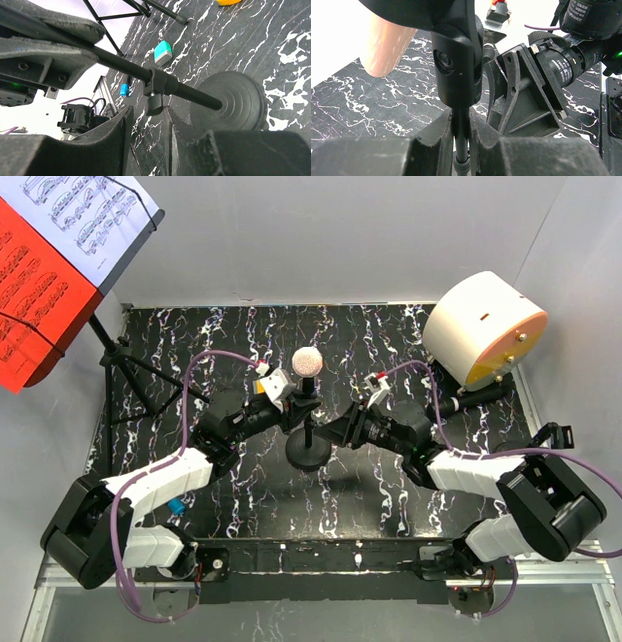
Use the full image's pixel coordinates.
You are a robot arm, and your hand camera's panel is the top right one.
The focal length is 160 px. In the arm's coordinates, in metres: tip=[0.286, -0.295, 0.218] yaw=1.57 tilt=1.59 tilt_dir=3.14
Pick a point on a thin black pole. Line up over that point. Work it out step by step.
Thin black pole: at (461, 126)
Where the gripper would land: (462, 168)
Offset right in the picture ≈ 0.001 m
Offset up in the picture ≈ -0.034 m (measured in the arm's xy plane; from this camera angle, the point appears above the landing spot)
Picture right, in the arm's axes = (cos(yaw), sin(yaw)) = (cos(1.57), sin(1.57)) = (0.001, 1.000)
Picture up, in the arm's axes = (-sin(yaw), cos(yaw)) = (-1.000, 0.001)
Move = offset right × picture right + offset up × picture up = 0.001 × (0.001, 1.000) + (-0.034) × (-1.000, 0.001) = (0.034, 0.001) m
Goal = tip + move = (0.286, -0.295) + (0.034, 0.001) = (0.320, -0.294) m
Length of the move = √(0.034² + 0.001²) = 0.034 m
Already lined up (within 0.02 m)? 0.034 ≥ 0.02, so no
